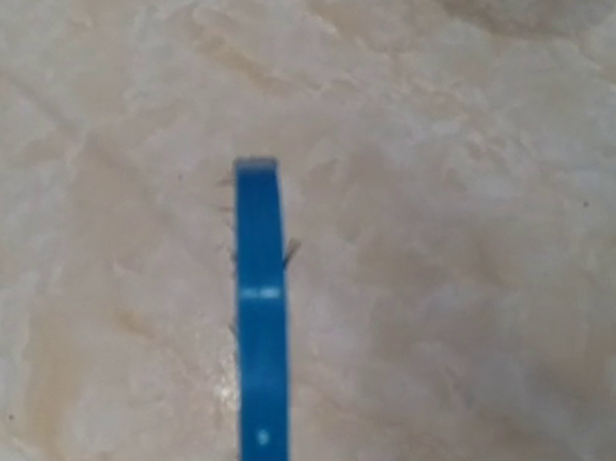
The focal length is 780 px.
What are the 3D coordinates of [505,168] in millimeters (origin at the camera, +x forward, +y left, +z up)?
(337, -87, 27)

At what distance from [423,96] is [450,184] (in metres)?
0.046

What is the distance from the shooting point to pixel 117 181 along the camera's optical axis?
32.4cm

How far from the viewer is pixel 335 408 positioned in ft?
0.946

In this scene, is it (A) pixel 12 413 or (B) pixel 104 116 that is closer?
(A) pixel 12 413

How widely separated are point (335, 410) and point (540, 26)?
0.710ft

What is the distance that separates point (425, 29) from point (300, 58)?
0.064m

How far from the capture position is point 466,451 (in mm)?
284

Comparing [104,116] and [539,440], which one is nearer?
[539,440]

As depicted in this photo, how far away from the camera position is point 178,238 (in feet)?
1.031

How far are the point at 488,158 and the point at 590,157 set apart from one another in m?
0.049

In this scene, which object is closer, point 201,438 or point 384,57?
point 201,438

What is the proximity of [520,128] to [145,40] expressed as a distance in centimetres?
18.0

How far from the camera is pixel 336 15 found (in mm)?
369

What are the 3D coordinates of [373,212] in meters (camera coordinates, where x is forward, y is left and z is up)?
(0.325, -0.027, 0.008)

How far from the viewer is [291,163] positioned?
33.2cm

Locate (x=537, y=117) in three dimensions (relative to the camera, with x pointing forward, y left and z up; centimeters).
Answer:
(35.0, -10.6, 5.1)

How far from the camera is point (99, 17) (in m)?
0.362

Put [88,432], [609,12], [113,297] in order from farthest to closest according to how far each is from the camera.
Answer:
[609,12] > [113,297] > [88,432]

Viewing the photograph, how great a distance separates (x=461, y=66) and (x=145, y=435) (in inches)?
8.60

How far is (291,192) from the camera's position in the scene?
326 mm

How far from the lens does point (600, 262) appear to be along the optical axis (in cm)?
32.0

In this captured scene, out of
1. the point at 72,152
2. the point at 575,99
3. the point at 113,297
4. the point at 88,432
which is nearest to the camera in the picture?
the point at 88,432
